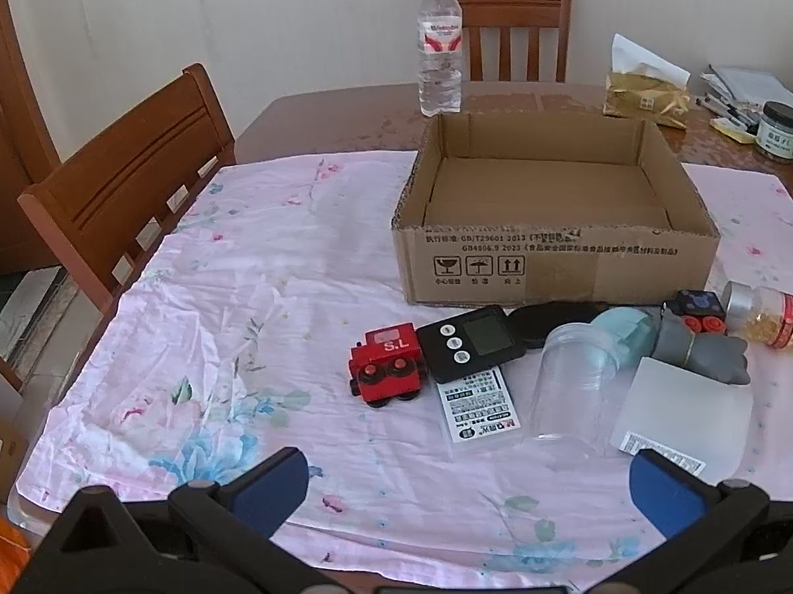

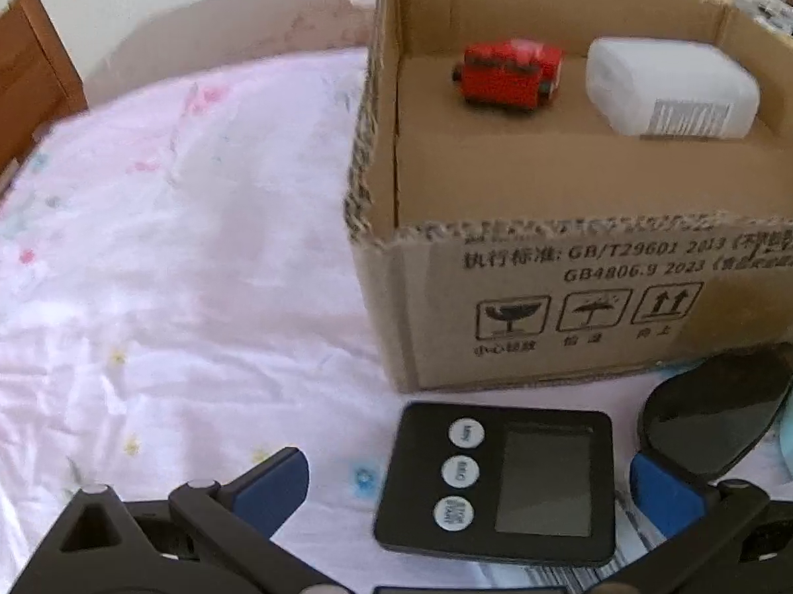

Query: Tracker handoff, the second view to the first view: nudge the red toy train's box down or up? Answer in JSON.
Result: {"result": "down"}
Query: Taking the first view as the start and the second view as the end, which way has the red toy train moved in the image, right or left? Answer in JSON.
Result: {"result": "right"}
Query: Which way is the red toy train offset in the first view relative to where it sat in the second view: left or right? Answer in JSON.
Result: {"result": "left"}
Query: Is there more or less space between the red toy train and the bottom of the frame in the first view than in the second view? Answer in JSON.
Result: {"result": "less"}
